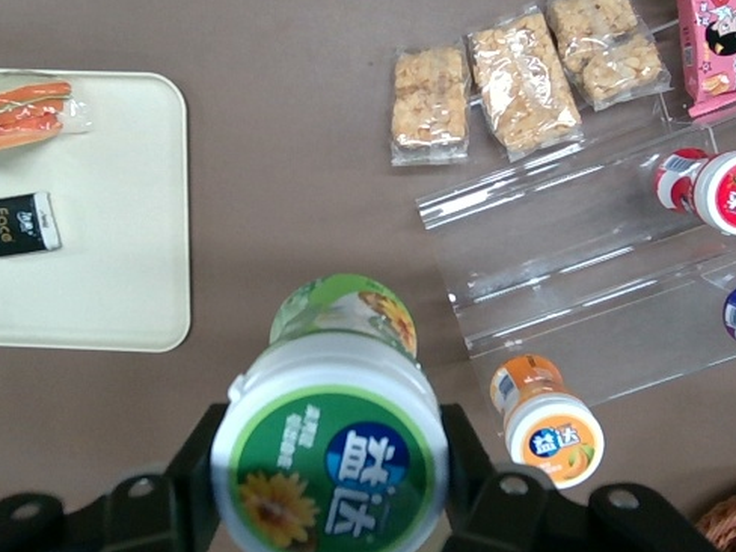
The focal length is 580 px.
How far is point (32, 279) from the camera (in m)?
0.567
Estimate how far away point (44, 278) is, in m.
0.567
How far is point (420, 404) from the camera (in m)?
0.127
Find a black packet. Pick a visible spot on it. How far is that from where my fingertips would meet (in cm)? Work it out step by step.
Where the fingertips would meet: at (341, 425), depth ~ 15.5 cm
Black packet: at (6, 225), depth ~ 52.9 cm
Forward = object depth - fingertip depth = 52.9 - 15.5 = 37.4 cm
Right of the fingertips ~ -33.1 cm
Down from the fingertips ~ -5.3 cm
Distance = sqrt(forward**2 + right**2 + down**2) = sqrt(37.4**2 + (-33.1)**2 + (-5.3)**2) = 50.2 cm
